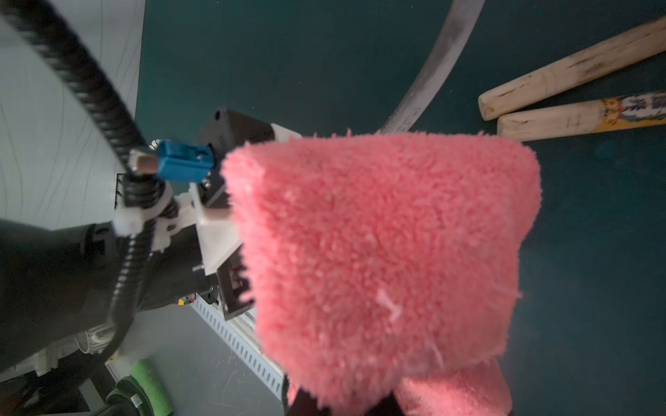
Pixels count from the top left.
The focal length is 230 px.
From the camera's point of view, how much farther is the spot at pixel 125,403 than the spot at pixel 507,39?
Approx. 30.6 centimeters
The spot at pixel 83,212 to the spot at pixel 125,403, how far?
Approx. 41.2 centimeters
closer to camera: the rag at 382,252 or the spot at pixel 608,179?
The rag at 382,252
